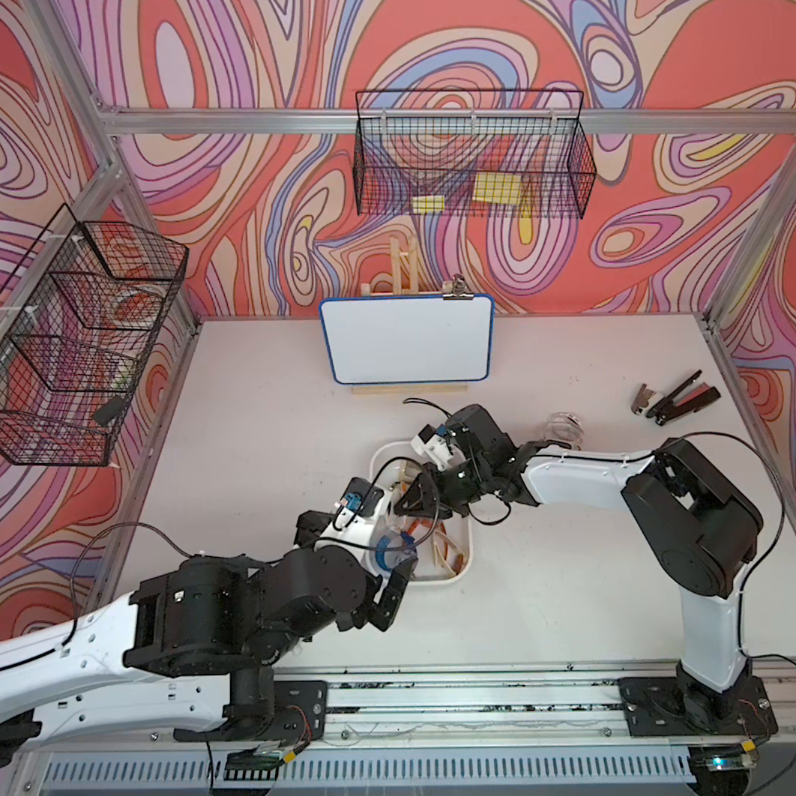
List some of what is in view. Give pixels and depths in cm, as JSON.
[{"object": "yellow sticky note", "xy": [504, 188], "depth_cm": 91.3}, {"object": "black binder clip", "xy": [458, 292], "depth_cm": 90.8}, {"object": "wooden board easel", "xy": [401, 267], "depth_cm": 90.6}, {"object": "white board blue rim", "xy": [368, 340], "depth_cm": 98.8}, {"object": "black red pliers", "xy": [662, 408], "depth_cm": 104.5}, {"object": "base rail", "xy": [550, 731], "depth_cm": 74.2}]
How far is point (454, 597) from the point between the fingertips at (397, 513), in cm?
15.5
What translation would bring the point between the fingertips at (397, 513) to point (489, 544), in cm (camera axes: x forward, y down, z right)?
3.8, 6.2, 15.0
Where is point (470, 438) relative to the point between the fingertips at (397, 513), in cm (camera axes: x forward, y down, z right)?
-12.2, -13.5, 10.7
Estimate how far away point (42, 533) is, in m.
0.806
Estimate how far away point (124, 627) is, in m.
0.437
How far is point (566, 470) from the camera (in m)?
0.640
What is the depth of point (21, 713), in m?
0.444
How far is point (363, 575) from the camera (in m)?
0.480
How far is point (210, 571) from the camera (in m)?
0.470
